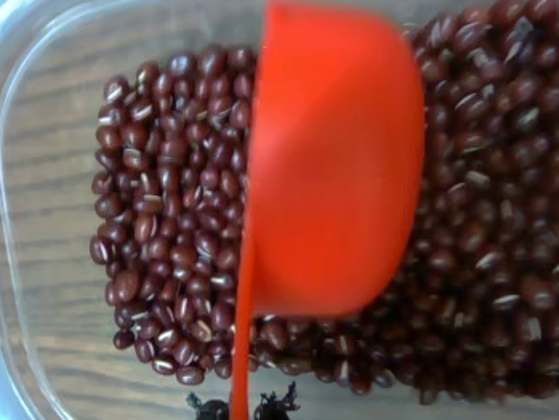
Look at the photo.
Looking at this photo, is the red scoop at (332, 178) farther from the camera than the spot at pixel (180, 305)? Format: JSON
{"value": false}
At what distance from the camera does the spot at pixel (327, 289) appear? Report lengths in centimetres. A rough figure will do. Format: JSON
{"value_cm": 10}
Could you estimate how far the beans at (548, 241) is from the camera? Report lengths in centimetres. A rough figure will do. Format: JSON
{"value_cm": 12}
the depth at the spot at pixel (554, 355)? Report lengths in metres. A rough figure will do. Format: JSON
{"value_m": 0.12}
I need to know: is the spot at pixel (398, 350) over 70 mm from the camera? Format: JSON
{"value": true}
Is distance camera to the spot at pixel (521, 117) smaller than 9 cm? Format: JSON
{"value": false}
